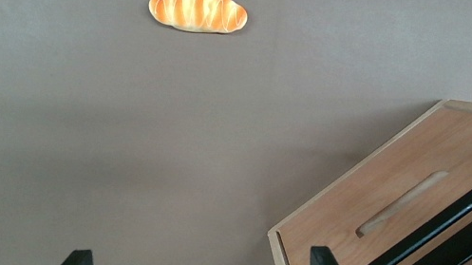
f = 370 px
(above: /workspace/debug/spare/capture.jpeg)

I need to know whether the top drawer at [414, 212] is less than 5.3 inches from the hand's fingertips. No
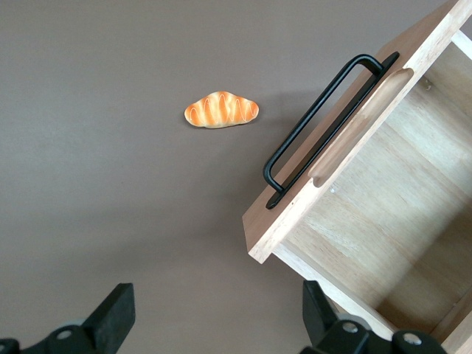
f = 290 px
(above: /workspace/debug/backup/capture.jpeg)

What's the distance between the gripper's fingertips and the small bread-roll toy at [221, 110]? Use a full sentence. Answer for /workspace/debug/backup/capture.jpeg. The gap between the jaw tips and the small bread-roll toy at [221, 110] is about 15.5 inches.
